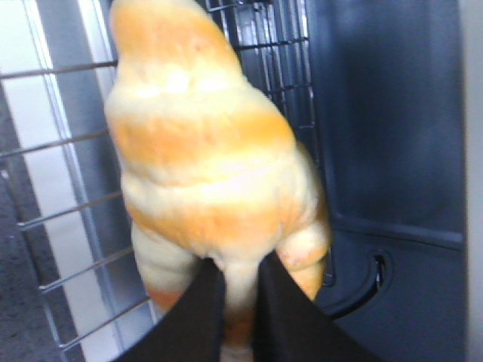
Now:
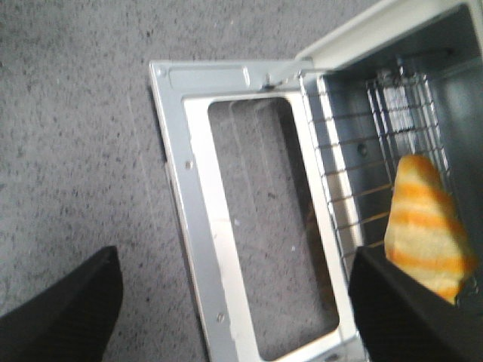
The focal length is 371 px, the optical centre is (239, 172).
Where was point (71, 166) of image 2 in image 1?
out of view
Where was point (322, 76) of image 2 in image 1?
out of view
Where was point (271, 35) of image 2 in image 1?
out of view
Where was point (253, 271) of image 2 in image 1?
out of view
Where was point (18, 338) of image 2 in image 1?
on the gripper
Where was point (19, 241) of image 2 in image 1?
out of view
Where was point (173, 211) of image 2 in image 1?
out of view
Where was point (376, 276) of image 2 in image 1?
on the gripper
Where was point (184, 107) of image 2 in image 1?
out of view
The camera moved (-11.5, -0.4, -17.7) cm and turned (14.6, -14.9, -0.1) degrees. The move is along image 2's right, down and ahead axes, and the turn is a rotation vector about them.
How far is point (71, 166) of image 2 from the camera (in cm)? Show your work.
Same point in image 1: out of view, so can't triangulate
Depth ≈ 26.9 cm
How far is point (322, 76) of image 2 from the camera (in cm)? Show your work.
Same point in image 1: out of view, so can't triangulate
Depth ≈ 35.8 cm
